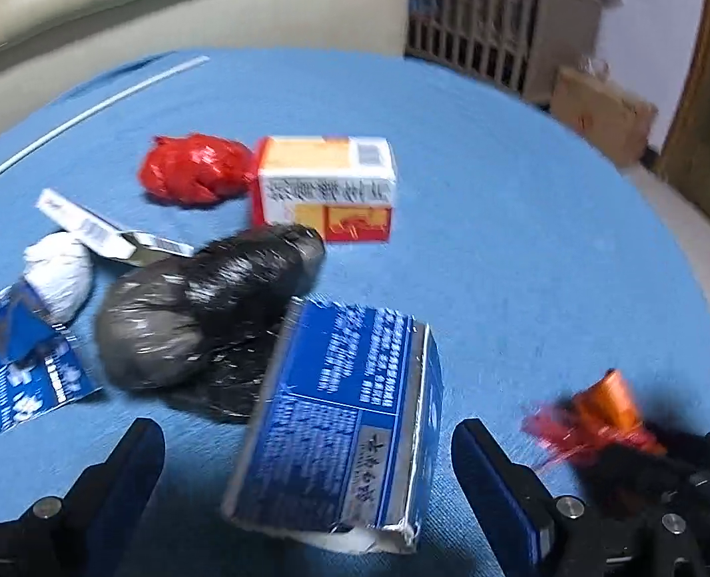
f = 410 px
Query: What distance separates the orange-white box at <326, 190> from the camera? In cm, please. Answer in a sentence.
Result: The camera sees the orange-white box at <326, 190> at a depth of 22.6 centimeters.
Query: Need depth of the spot at <240, 347> from the camera. In cm, please. Answer in a sentence.
Result: From the look of it, the spot at <240, 347> is 17.2 centimeters from the camera.
Query: What depth would a depth sensor at the camera report for the white straw at <60, 130>? In cm, please. Answer in a sentence.
Result: The distance from the camera to the white straw at <60, 130> is 40.3 centimeters.
Query: Depth to the black bag at <200, 310>, please. In cm, please. Answer in a sentence.
Result: The depth of the black bag at <200, 310> is 15.8 centimeters.
Query: From the black bag at <200, 310>, how far is the white wad at <60, 273>? In cm, please. Answer in a sentence.
Result: The straight-line distance between the black bag at <200, 310> and the white wad at <60, 273> is 10.2 centimeters.
Query: Please estimate how far the blue flyer at <30, 370> lies from the red bag at <196, 168>. In cm, please. Answer in a sentence.
Result: The Euclidean distance from the blue flyer at <30, 370> to the red bag at <196, 168> measures 16.5 centimeters.
Query: Which is the more distant of the blue table at <506, 256> and the blue flyer at <30, 370>? Answer in a sentence.
Result: Comparing how far the blue table at <506, 256> and the blue flyer at <30, 370> are from the camera, the farther is the blue table.
